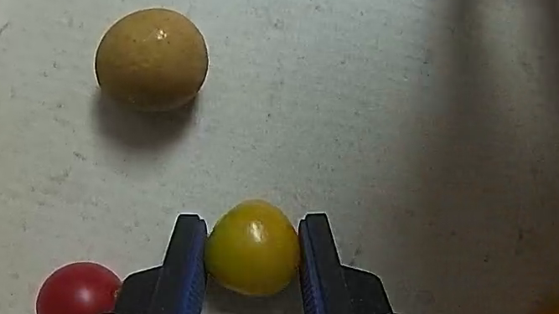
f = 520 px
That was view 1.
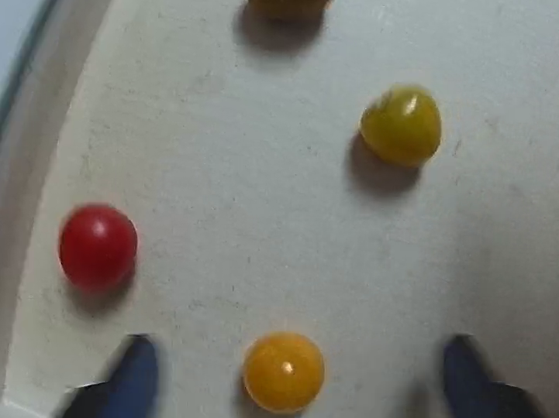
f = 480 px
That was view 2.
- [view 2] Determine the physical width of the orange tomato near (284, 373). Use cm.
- That'd be about 2.1 centimeters.
